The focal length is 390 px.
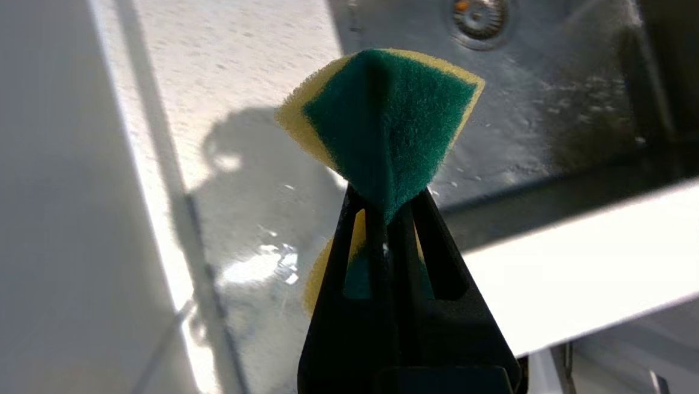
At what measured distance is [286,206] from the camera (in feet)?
1.06

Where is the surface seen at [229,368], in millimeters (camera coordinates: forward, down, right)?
(305, 134, -94)

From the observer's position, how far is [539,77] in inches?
23.53

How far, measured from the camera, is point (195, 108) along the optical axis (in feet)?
1.04

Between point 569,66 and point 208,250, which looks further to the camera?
point 569,66

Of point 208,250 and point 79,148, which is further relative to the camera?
point 208,250

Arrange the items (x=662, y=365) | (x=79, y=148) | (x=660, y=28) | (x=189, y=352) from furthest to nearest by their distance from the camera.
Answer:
(x=662, y=365), (x=660, y=28), (x=189, y=352), (x=79, y=148)

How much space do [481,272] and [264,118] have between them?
226mm

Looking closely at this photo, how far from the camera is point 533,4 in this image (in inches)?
23.64

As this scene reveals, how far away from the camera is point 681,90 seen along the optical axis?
557 millimetres

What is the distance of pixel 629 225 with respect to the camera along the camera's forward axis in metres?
0.35

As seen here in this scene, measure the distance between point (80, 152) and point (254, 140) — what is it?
0.13 metres

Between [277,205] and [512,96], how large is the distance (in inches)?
17.31

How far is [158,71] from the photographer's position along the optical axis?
1.030ft

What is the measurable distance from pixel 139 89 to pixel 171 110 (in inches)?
1.59

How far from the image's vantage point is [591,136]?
0.59 m

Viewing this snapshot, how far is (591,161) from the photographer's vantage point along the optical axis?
0.59 meters

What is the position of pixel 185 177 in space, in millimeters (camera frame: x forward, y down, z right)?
(316, -16, -132)

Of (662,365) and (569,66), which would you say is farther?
(662,365)

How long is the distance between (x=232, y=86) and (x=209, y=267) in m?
0.15

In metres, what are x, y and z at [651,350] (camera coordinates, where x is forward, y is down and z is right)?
(0.825, 0.329, 0.647)

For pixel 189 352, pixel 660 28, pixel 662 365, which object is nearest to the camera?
pixel 189 352

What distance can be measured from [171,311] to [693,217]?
45.0 centimetres
